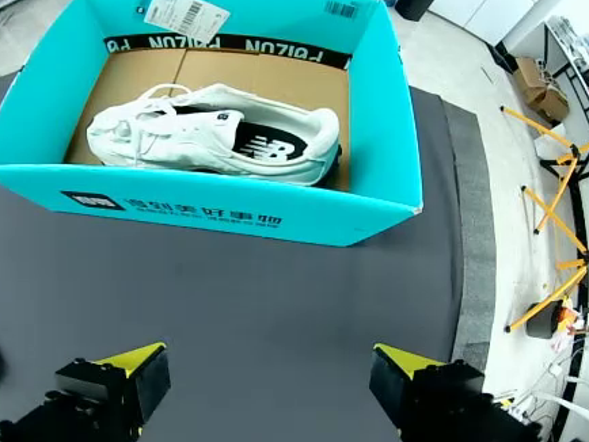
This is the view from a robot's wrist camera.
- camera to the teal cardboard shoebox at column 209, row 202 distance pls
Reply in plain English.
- Approximately 8.4 in.
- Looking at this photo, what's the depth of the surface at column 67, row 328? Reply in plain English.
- The camera is 9.9 in from the surface at column 67, row 328.
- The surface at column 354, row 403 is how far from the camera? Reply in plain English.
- Somewhere near 11.6 in.
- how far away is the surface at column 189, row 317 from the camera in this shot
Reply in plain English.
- It's about 11.4 in away.
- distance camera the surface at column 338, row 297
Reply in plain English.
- Roughly 12.8 in from the viewpoint.
